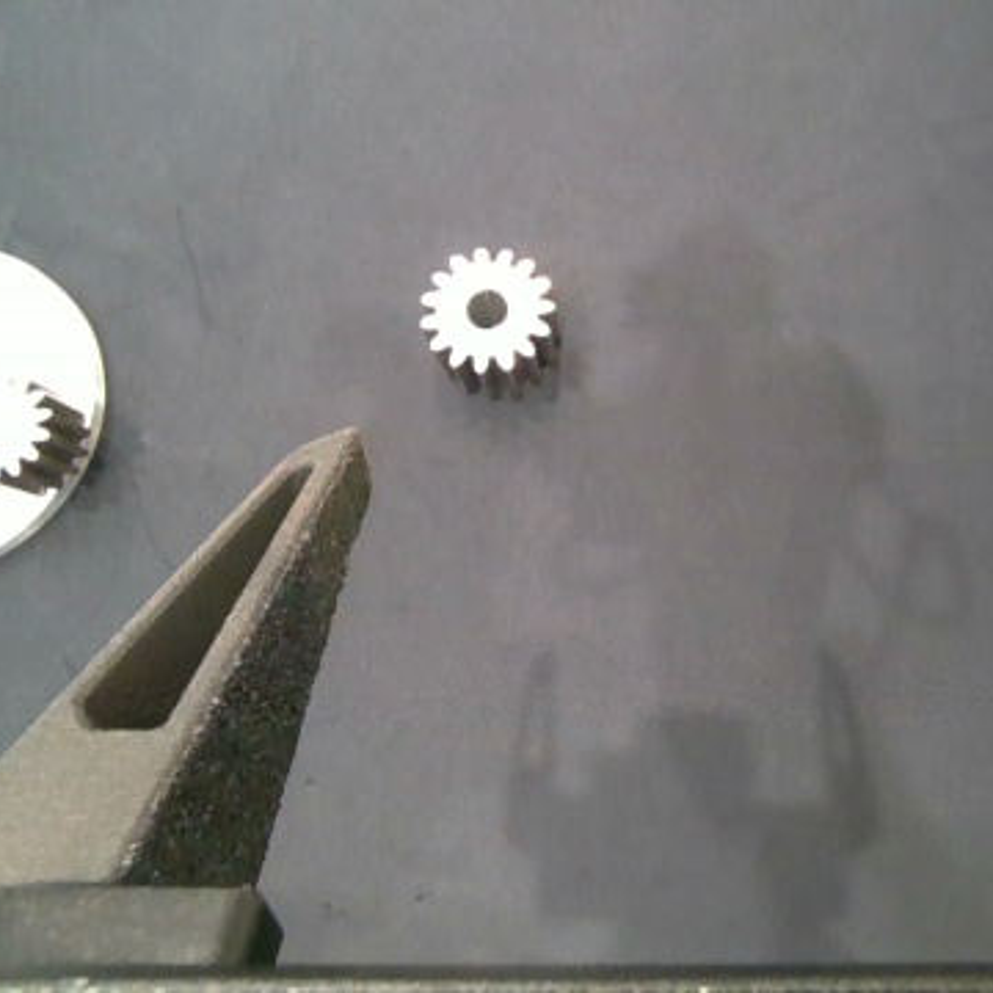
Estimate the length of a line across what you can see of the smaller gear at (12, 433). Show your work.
Real span ≈ 3.7 cm
Edges: (2, 484), (22, 384)
Apparent span = √((22 − 2)² + (484 − 384)²) = 102 px
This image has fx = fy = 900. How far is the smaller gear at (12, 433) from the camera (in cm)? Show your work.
Distance = focal length × real span / apparent span = 900 × 3.7 / 102 = 32.6 cm
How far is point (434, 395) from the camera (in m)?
0.362
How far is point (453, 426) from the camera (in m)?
0.360
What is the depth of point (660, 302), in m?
0.370
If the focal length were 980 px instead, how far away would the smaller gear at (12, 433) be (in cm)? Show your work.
Distance = focal length × real span / apparent span = 980 × 3.7 / 102 = 35.5 cm
